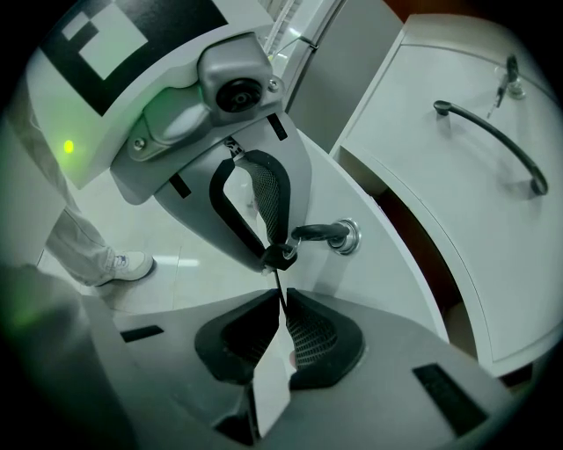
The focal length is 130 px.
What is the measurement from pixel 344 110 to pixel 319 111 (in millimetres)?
95

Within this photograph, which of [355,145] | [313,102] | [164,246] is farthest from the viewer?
[164,246]

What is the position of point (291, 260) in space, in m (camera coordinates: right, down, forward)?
(0.008, 0.029, 0.108)

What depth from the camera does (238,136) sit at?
0.087m

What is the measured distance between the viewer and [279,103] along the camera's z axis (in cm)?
8.4

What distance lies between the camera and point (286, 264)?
0.109 meters

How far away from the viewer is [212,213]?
99 mm

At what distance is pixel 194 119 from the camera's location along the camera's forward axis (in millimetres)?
63

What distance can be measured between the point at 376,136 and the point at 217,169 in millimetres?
181

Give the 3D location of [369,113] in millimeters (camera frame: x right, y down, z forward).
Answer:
(117, -151, 129)

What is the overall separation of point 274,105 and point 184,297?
0.481 metres

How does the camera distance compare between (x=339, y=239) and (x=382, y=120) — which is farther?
(x=382, y=120)

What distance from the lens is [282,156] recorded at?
0.334 feet

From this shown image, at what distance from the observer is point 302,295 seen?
79 mm

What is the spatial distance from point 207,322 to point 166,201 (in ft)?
0.294

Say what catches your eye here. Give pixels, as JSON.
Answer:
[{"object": "black bar handle", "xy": [498, 134]}]

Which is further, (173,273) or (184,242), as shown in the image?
(184,242)

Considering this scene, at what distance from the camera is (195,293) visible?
1.079ft
